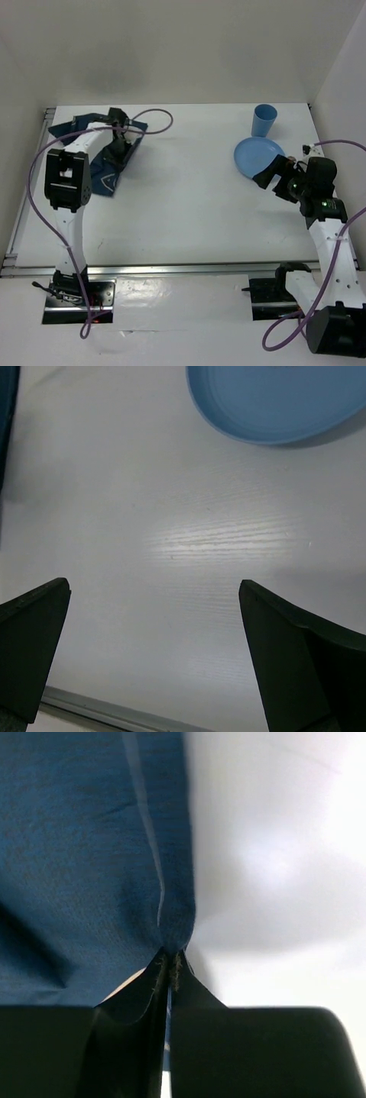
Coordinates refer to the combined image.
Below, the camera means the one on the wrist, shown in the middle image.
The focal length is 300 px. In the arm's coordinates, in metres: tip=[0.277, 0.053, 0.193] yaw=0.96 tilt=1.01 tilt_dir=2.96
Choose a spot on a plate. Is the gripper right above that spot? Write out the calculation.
Plate: at (287, 396)
Going straight down, the gripper lands at: (260, 567)
Error right in the image: about 0.028 m
Error up in the image: about 0.161 m
Image right, in the arm's axes = (cos(yaw), sin(yaw)) = (cos(0.96), sin(0.96)) = (0.574, 0.819)
Image up, in the arm's axes = (-sin(yaw), cos(yaw)) = (-0.819, 0.574)
Move = error right * image right + error up * image up = 0.028 * (0.574, 0.819) + 0.161 * (-0.819, 0.574) = (-0.116, 0.115) m
New position = tip + move = (0.277, 0.053) + (-0.116, 0.115) = (0.161, 0.168) m
Distance to move = sqrt((-0.116)^2 + 0.115^2) = 0.163 m
Lined up (within 0.02 m)? 0.163 >= 0.02, so no
